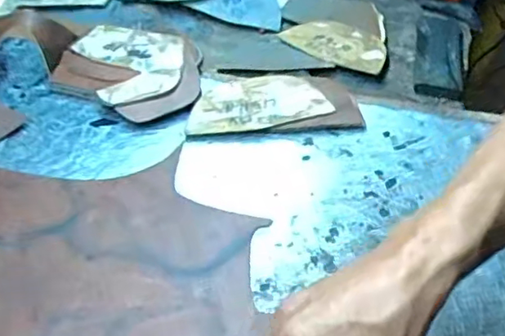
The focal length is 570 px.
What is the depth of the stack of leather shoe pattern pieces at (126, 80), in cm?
63.3
